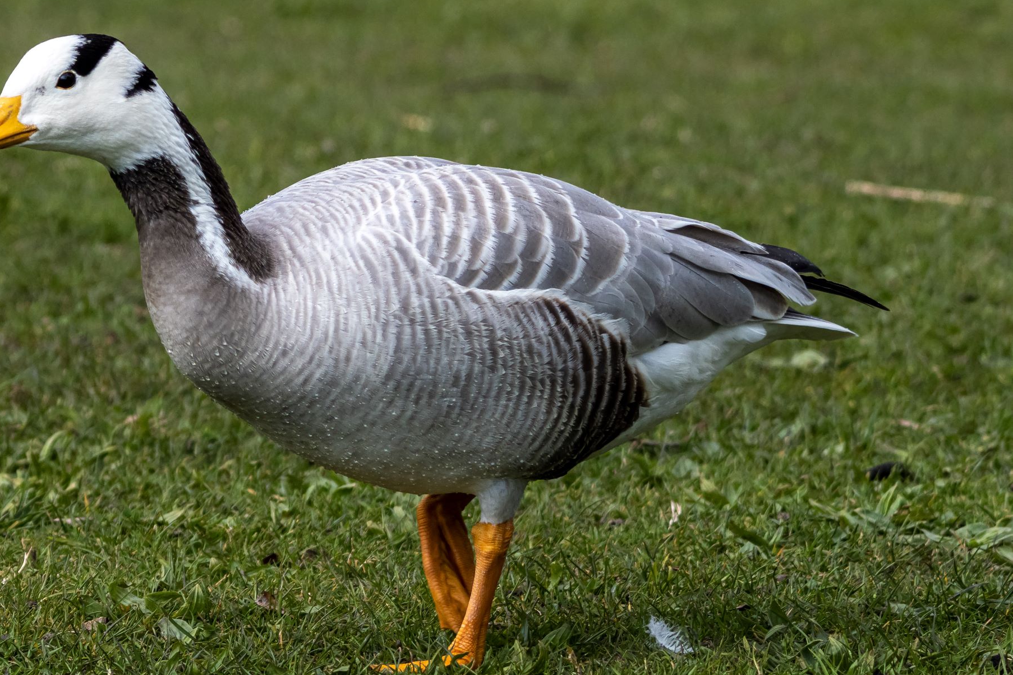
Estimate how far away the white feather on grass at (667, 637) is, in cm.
951.6
